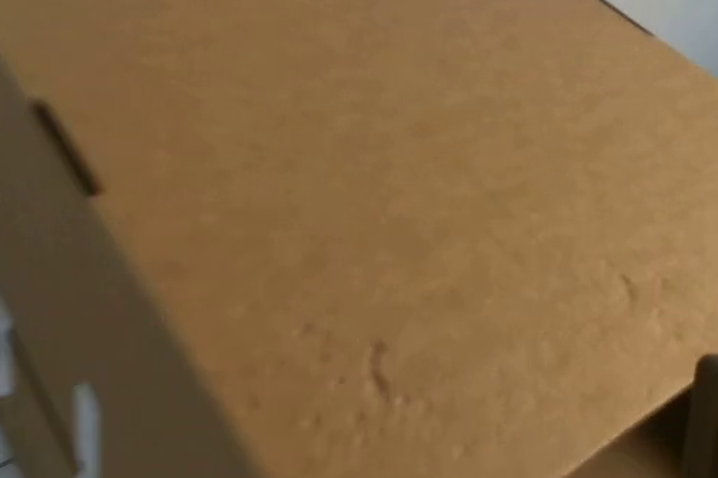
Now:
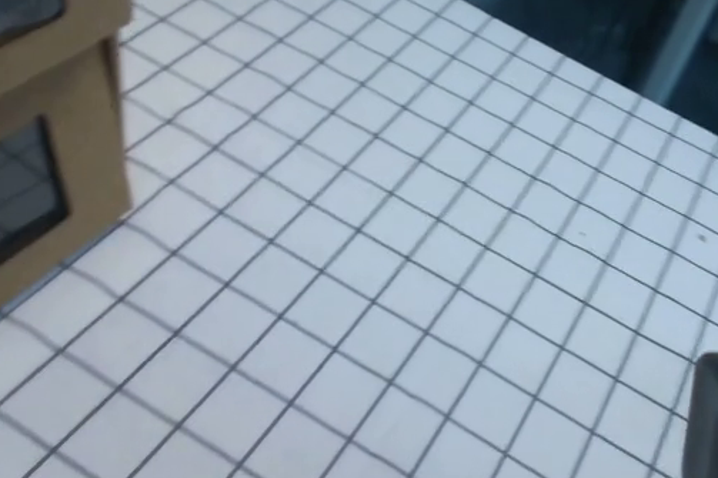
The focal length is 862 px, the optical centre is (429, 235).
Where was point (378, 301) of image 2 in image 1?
out of view
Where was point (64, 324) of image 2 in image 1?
out of view
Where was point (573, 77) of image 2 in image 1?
out of view
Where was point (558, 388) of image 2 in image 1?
out of view
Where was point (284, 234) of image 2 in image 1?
out of view
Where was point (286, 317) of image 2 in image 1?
out of view
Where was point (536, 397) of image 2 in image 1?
out of view
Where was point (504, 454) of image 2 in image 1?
out of view
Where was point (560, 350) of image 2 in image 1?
out of view
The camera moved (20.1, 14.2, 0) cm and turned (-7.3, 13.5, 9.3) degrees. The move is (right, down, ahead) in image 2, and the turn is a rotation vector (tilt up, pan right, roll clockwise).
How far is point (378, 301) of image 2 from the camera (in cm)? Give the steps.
Match in image 1: out of view, so can't triangulate
Depth ≈ 52.4 cm
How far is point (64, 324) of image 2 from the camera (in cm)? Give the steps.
Match in image 1: out of view, so can't triangulate
Depth ≈ 46.1 cm
